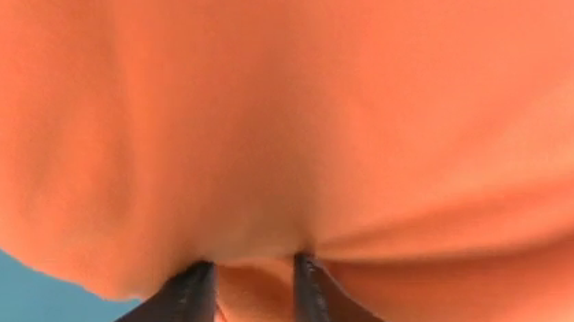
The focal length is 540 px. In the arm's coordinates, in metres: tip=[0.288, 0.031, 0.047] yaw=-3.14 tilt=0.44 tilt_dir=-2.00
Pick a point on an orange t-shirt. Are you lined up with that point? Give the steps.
Orange t-shirt: at (129, 71)
Where the gripper would land: (251, 264)
Error right in the picture ~ -0.028 m
Error up in the picture ~ 0.055 m
Picture right, in the arm's axes = (cos(yaw), sin(yaw)) = (cos(-3.14), sin(-3.14)) = (-1.000, -0.002)
Picture up, in the arm's axes = (-sin(yaw), cos(yaw)) = (0.002, -1.000)
Move = error right * picture right + error up * picture up = -0.028 * (-1.000, -0.002) + 0.055 * (0.002, -1.000) = (0.028, -0.055) m
Target = tip + move = (0.288, 0.031) + (0.028, -0.055) = (0.316, -0.024) m
Distance to move = sqrt(0.028**2 + (-0.055)**2) = 0.062 m
Lined up (within 0.02 m)? 0.062 >= 0.02, so no
